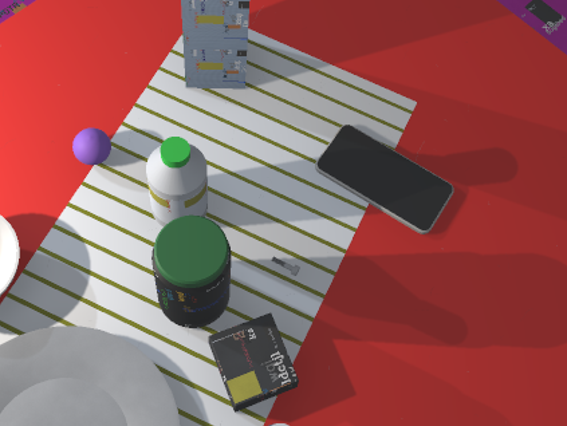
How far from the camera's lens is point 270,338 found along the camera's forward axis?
96.3 centimetres

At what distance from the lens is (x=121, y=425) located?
0.941m

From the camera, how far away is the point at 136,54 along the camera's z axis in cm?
112.9

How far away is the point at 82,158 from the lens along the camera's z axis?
1035 millimetres

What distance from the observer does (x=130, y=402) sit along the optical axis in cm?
94.7

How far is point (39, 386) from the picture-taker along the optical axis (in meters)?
0.952

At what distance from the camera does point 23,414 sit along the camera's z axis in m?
0.940

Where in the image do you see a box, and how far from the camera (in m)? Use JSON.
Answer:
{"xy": [252, 362], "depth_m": 0.951}

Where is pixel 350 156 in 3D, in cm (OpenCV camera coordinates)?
(8.0, -6.8, 108.0)

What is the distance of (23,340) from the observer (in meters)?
0.958

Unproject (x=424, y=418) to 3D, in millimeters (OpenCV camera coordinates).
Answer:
(148, 215, 966)
